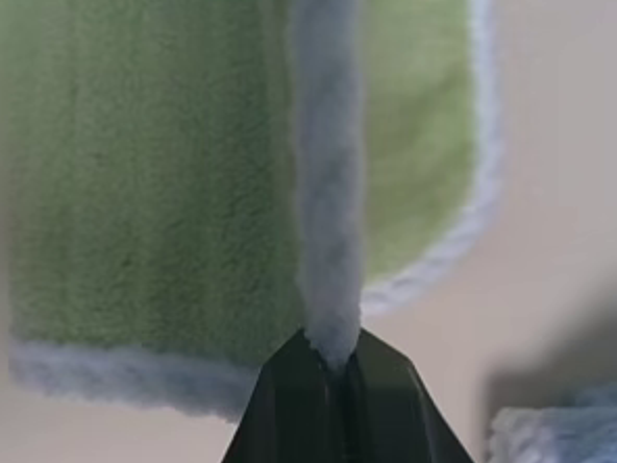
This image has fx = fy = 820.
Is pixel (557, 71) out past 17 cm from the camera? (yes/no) yes
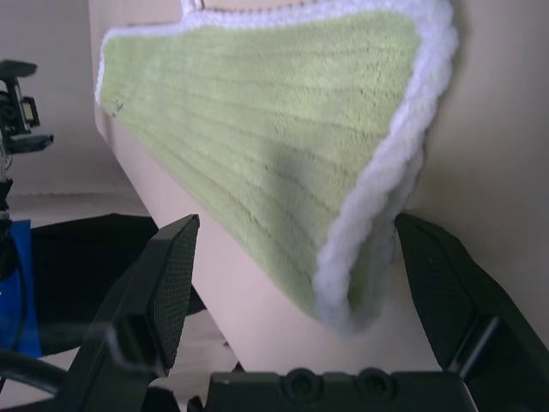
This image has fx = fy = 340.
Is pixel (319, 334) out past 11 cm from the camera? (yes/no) yes
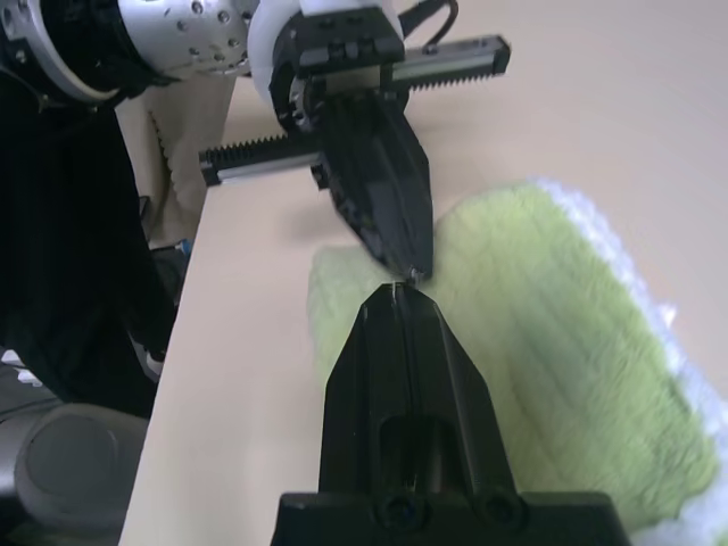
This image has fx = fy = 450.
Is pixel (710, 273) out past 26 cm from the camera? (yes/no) no
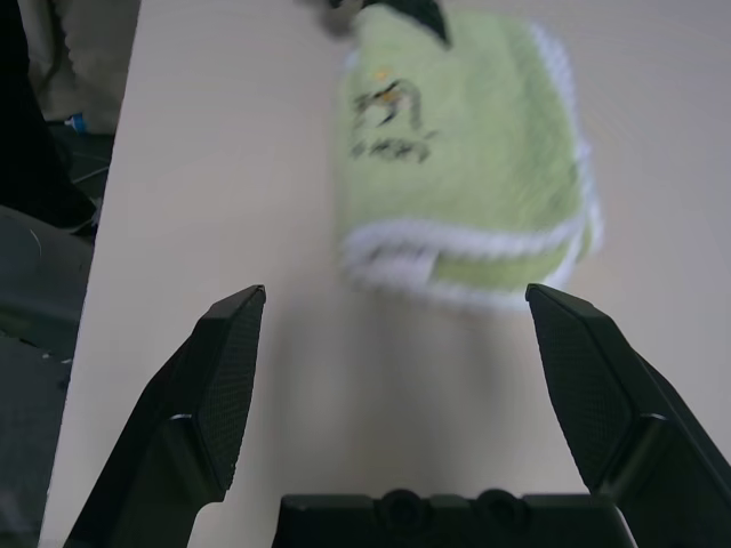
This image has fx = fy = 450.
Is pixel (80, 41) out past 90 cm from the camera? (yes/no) yes
